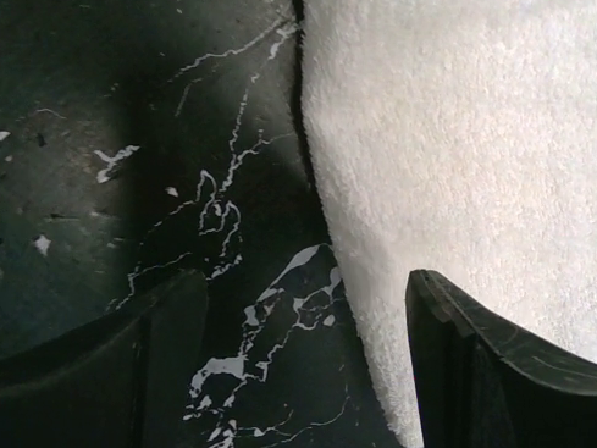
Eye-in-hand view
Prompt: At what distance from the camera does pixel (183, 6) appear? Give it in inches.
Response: About 6.2 in from the camera.

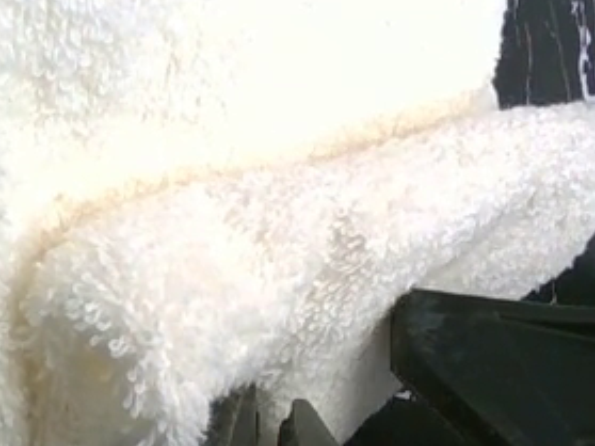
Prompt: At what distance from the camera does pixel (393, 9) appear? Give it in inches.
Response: About 6.8 in from the camera.

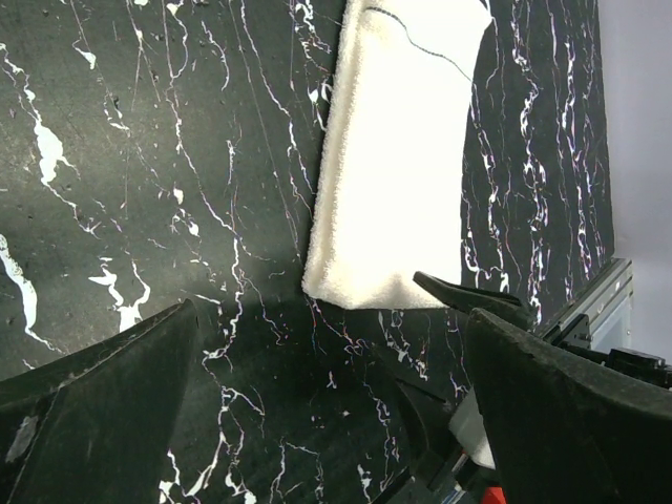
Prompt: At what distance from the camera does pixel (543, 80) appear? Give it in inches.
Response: About 21.4 in from the camera.

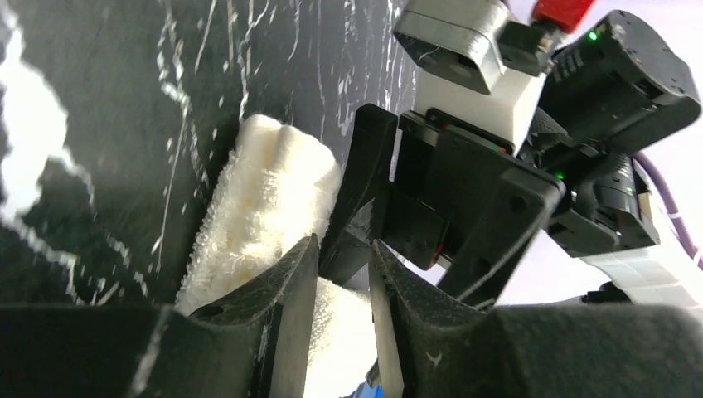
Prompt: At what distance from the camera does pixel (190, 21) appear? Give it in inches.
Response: About 3.8 in from the camera.

